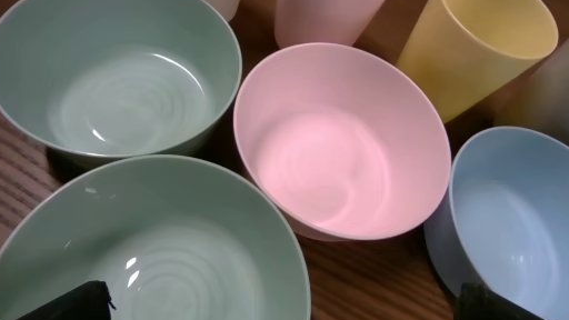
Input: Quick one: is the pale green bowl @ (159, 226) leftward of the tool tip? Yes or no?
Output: yes
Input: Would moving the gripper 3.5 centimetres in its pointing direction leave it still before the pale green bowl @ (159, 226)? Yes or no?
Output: yes
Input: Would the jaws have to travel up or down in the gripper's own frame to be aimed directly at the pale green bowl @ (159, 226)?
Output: down
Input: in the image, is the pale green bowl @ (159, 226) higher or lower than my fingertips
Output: higher
